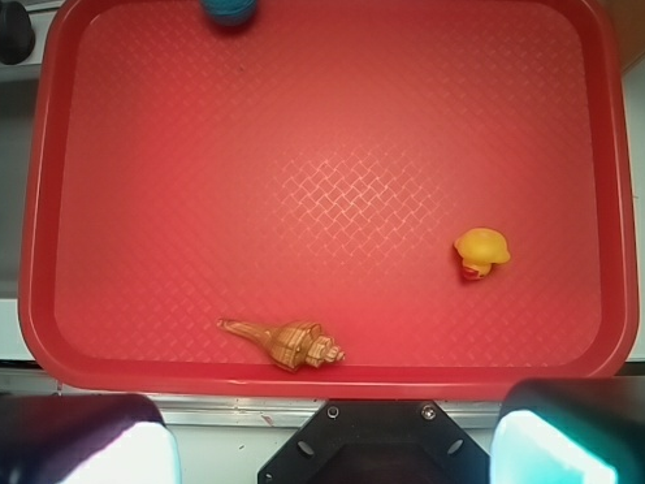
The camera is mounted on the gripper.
**Question:** Find the whole tray. Give the pixel, then the depth in mm.
**Answer:** column 328, row 383, 263mm

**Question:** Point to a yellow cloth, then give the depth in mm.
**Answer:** yellow cloth not found

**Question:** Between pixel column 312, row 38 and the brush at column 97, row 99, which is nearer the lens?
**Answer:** no brush in this image

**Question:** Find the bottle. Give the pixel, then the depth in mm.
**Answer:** no bottle visible

